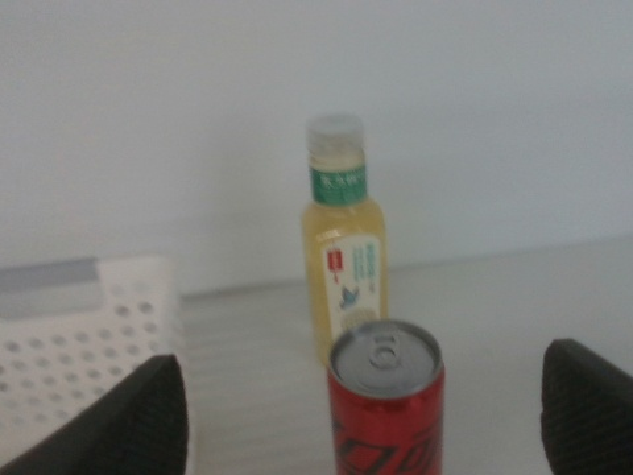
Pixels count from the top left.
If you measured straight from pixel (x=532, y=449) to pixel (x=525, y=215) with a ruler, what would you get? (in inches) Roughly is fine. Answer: roughly 11 in
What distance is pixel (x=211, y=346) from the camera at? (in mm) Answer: I'd say 543 mm.
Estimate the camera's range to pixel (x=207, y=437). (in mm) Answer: Looks like 447 mm.
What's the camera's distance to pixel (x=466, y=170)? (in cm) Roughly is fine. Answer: Its depth is about 58 cm.
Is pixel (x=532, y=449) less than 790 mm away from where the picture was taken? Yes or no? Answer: Yes
